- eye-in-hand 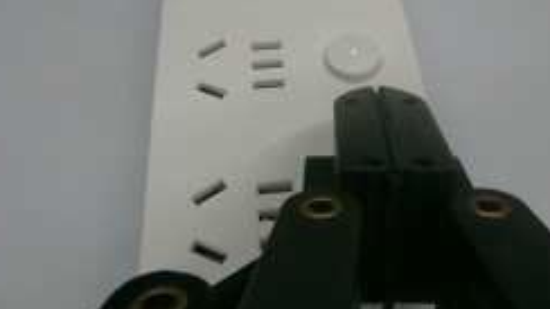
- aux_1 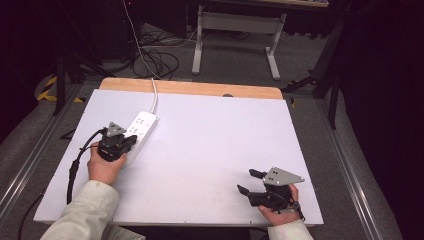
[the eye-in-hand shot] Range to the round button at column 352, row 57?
12.5 cm
